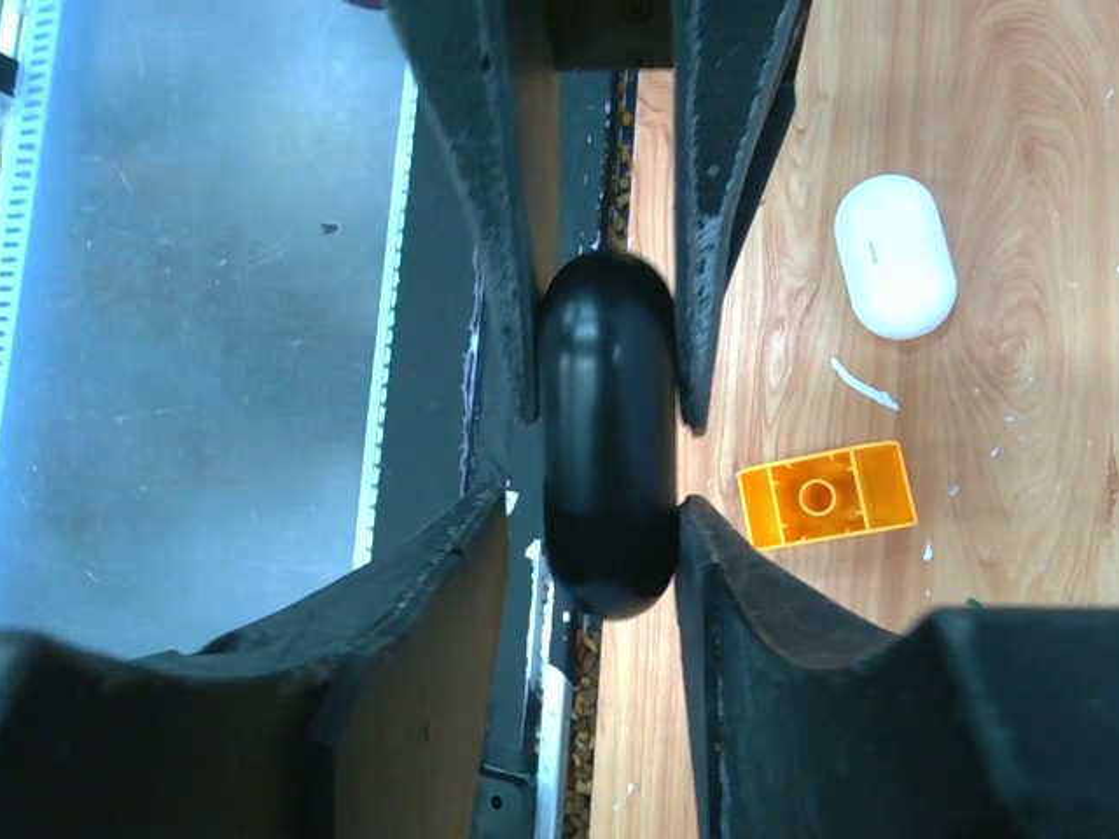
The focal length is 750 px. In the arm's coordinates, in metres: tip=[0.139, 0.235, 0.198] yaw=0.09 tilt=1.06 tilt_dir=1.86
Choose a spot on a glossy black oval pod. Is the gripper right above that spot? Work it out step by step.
Glossy black oval pod: pixel (607, 357)
Going straight down, the gripper lands at: (588, 506)
Error right in the picture ≈ 0.014 m
Error up in the picture ≈ 0.024 m
Picture right, in the arm's axes = (cos(yaw), sin(yaw)) = (cos(0.09), sin(0.09)) = (0.996, 0.090)
Picture up, in the arm's axes = (-sin(yaw), cos(yaw)) = (-0.090, 0.996)
Move = error right × picture right + error up × picture up = 0.014 × (0.996, 0.090) + 0.024 × (-0.090, 0.996) = (0.012, 0.025) m
Goal = tip + move = (0.139, 0.235) + (0.012, 0.025) = (0.151, 0.260) m
Distance to move = √(0.012² + 0.025²) = 0.028 m
Lined up (within 0.02 m)? 0.028 ≥ 0.02, so no
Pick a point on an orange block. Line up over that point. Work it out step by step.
Orange block: pixel (824, 497)
Going straight down, the gripper lands at: (588, 506)
Error right in the picture ≈ 0.032 m
Error up in the picture ≈ 0.006 m
Picture right, in the arm's axes = (cos(yaw), sin(yaw)) = (cos(0.09), sin(0.09)) = (0.996, 0.090)
Picture up, in the arm's axes = (-sin(yaw), cos(yaw)) = (-0.090, 0.996)
Move = error right × picture right + error up × picture up = 0.032 × (0.996, 0.090) + 0.006 × (-0.090, 0.996) = (0.031, 0.009) m
Goal = tip + move = (0.139, 0.235) + (0.031, 0.009) = (0.170, 0.244) m
Distance to move = √(0.031² + 0.009²) = 0.032 m
Already lined up (within 0.02 m)? 0.032 ≥ 0.02, so no
